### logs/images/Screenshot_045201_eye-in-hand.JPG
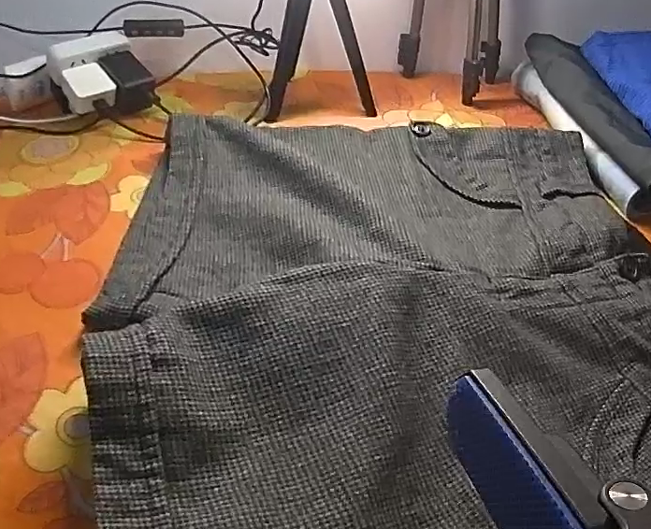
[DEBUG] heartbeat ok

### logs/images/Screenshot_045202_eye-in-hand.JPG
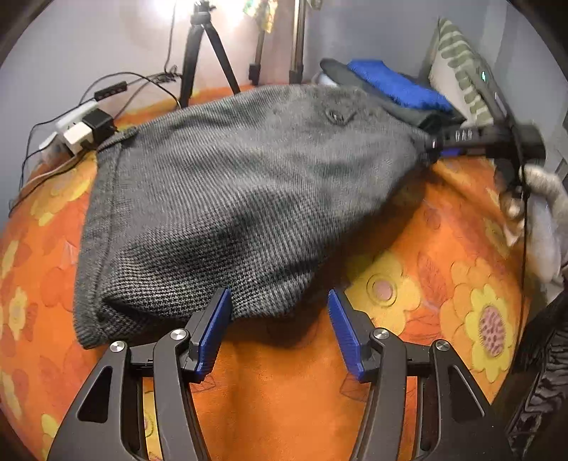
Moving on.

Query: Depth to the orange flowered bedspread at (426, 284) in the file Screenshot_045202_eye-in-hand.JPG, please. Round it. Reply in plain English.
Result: I'd estimate 6 inches.
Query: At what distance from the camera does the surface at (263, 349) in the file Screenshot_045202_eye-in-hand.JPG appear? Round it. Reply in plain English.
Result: Around 5 inches.
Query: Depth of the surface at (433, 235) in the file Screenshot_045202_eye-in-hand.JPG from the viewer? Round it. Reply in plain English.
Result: It's about 7 inches away.
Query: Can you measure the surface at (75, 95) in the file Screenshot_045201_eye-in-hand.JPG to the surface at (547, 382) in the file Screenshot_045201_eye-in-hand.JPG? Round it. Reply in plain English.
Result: approx 19 inches
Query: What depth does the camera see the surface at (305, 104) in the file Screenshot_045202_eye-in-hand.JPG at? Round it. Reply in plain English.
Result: Roughly 10 inches from the viewpoint.
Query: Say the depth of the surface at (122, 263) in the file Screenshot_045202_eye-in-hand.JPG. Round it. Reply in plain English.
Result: The camera is 4 inches from the surface at (122, 263) in the file Screenshot_045202_eye-in-hand.JPG.
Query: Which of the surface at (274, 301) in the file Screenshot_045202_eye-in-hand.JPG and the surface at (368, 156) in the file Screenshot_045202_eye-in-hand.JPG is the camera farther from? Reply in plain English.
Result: I'd go with the surface at (368, 156) in the file Screenshot_045202_eye-in-hand.JPG.
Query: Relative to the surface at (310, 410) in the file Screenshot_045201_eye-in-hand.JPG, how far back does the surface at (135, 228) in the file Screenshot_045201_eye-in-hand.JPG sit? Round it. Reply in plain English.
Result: It's 5 inches deeper.
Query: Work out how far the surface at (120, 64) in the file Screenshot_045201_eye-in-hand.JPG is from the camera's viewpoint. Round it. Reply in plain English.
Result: 22 inches from the camera.
